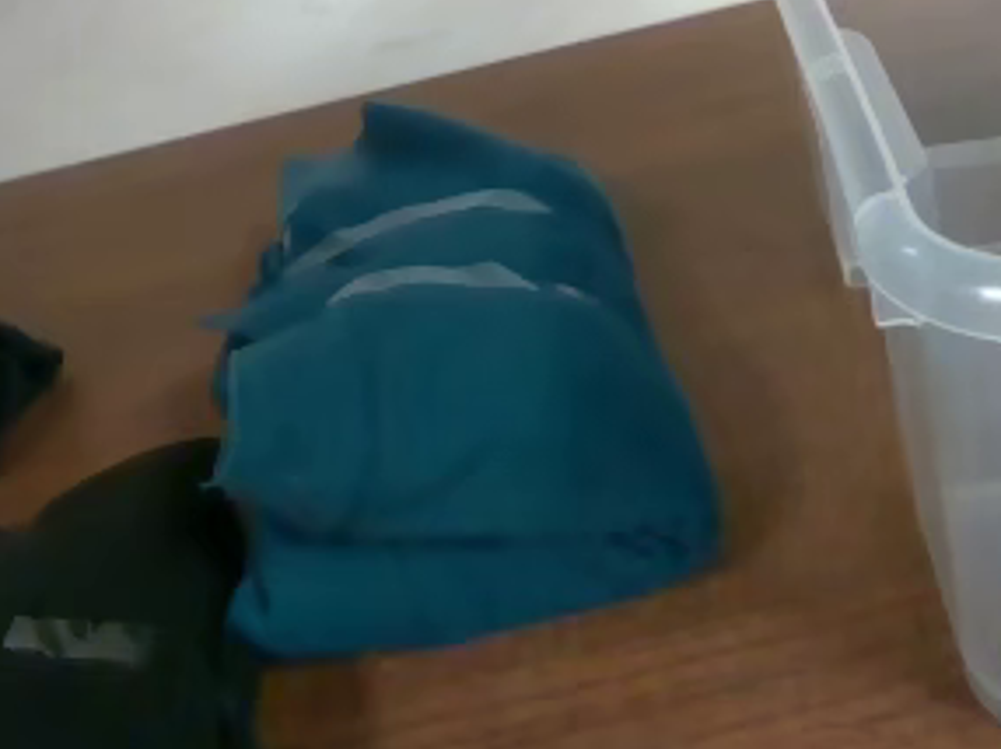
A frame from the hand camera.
Could you tell me whether the blue cloth @ column 460, row 470 would fit into a gap 6 centimeters wide? (yes/no)
no
How much distance separates the camera from the blue cloth @ column 460, row 470?
Roughly 27.6 centimeters.
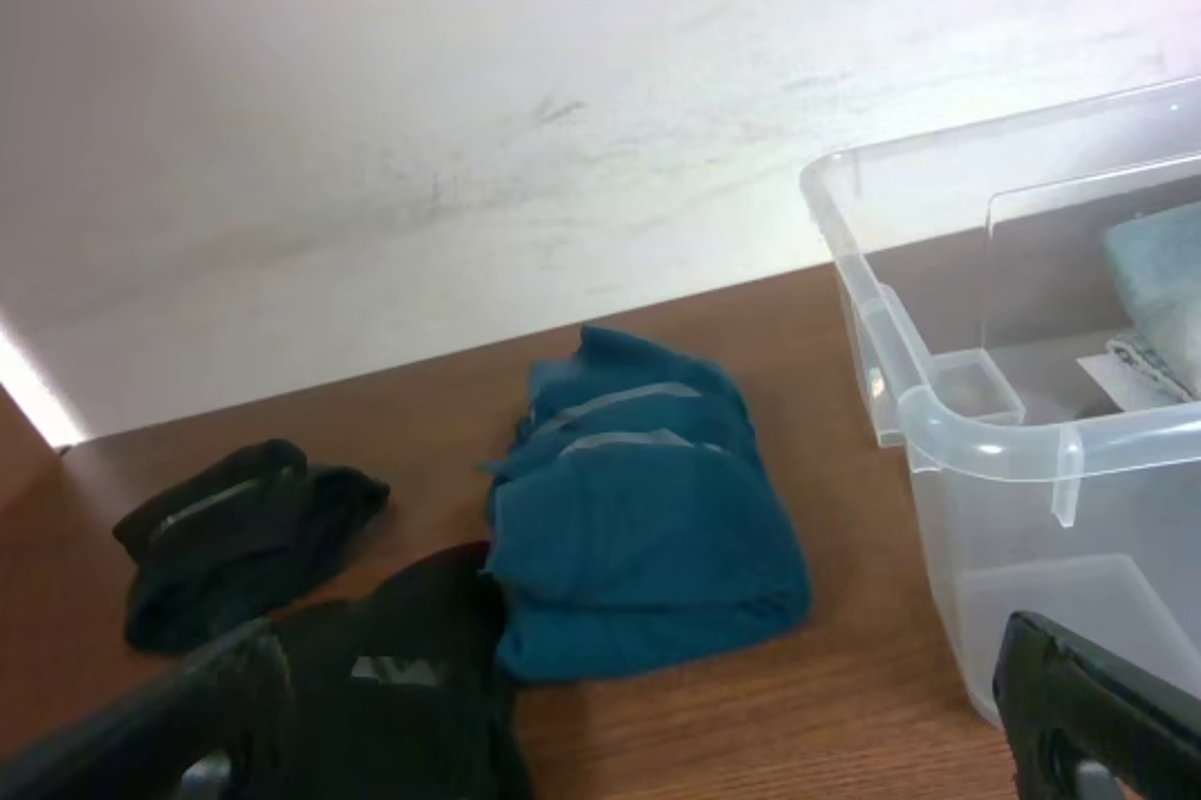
How much distance separates the camera from the container?
Roughly 17.9 centimeters.
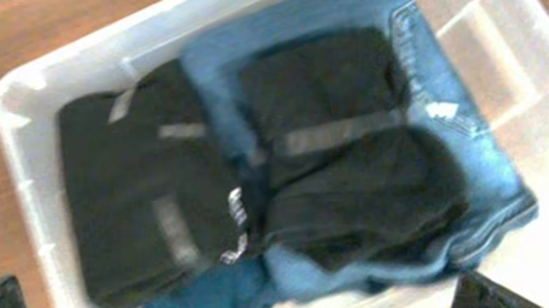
How much distance separates the camera from the garment @ column 150, row 181?
Roughly 30.3 centimeters.
